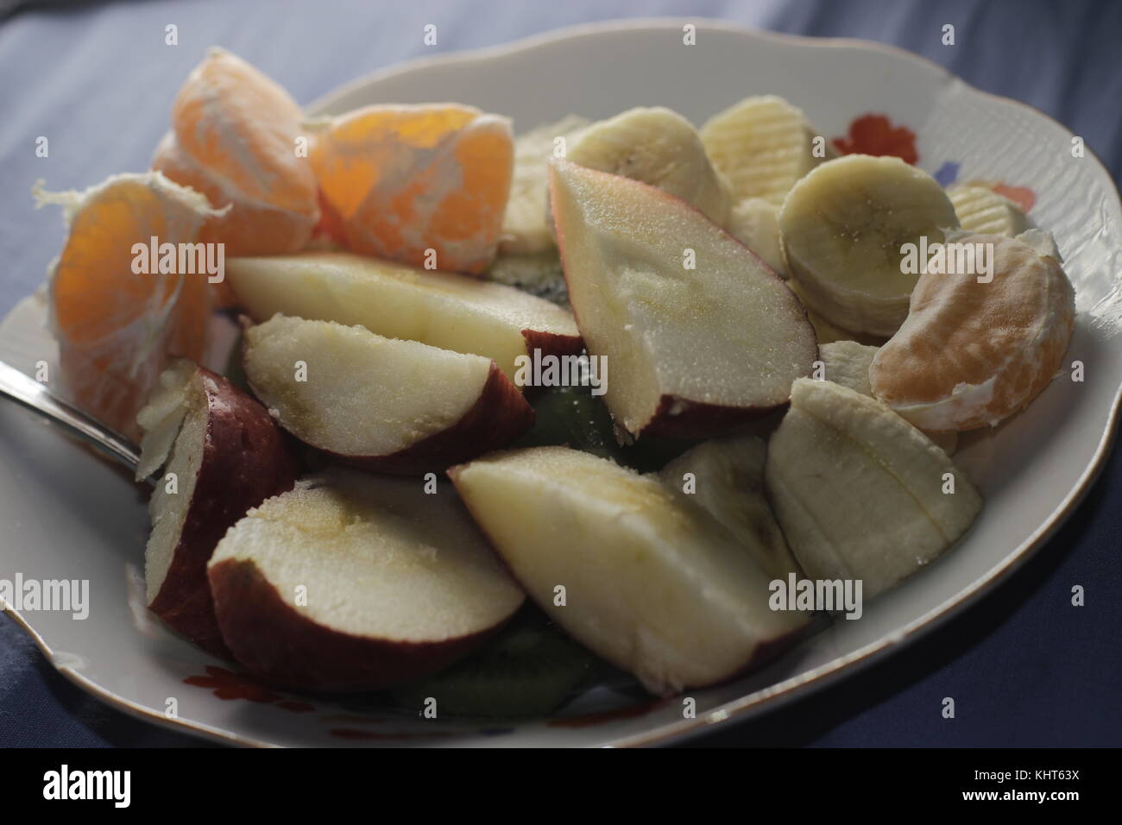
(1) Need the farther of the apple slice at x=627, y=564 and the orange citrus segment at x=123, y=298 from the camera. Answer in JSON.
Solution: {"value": "orange citrus segment"}
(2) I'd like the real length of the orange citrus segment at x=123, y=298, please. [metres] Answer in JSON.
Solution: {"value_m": 0.051}
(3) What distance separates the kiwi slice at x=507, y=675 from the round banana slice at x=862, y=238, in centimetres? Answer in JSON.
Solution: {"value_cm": 10.8}
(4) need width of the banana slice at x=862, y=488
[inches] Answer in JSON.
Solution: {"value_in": 1.2}
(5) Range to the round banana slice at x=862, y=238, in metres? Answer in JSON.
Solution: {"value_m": 0.290}
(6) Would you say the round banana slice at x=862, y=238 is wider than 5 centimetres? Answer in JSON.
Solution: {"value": false}
